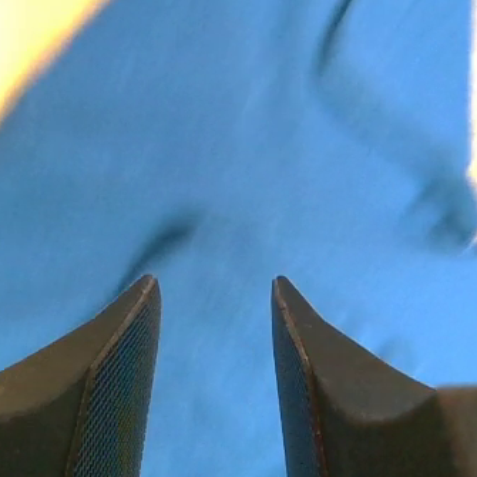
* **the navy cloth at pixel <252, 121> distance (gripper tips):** 90mm
